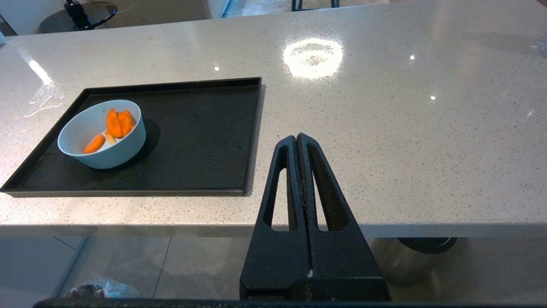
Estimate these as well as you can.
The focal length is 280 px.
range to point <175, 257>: 115.9 cm
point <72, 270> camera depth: 112.9 cm
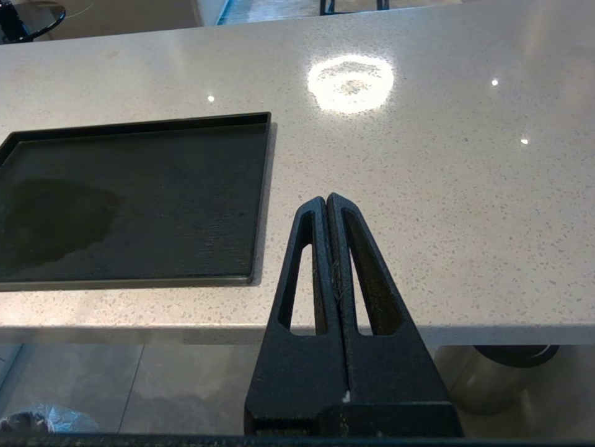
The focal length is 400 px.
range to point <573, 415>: 83.8 cm
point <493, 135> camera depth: 45.4 cm
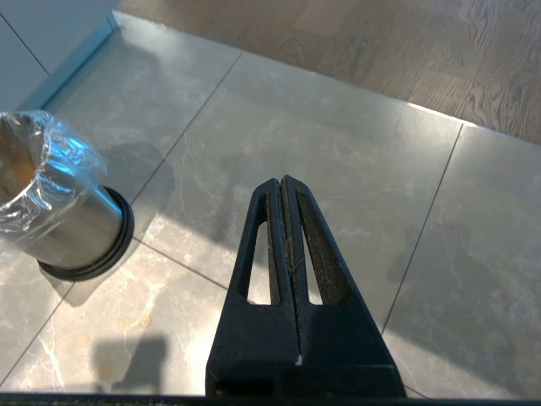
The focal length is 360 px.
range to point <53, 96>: 96.2 cm
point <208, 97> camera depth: 93.1 cm
